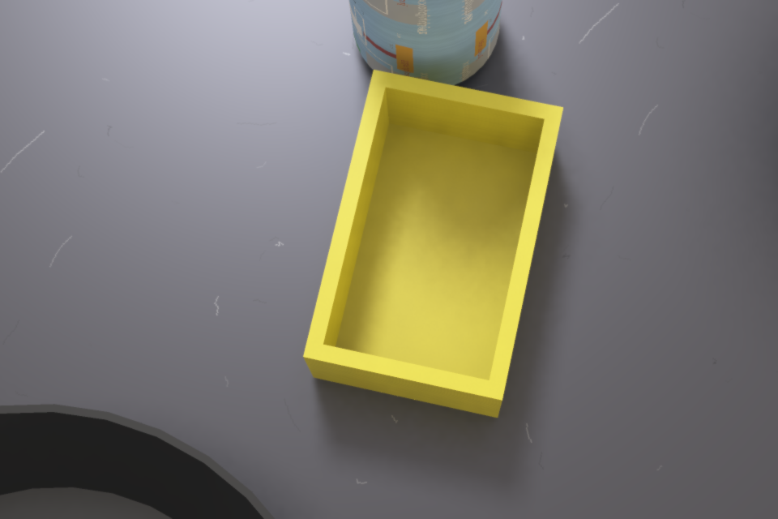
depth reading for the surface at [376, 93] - 56.6 cm.
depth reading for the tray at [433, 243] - 59.3 cm.
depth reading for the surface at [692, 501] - 56.5 cm.
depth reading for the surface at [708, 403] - 57.5 cm.
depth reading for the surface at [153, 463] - 54.7 cm.
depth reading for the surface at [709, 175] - 59.9 cm.
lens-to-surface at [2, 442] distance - 55.0 cm.
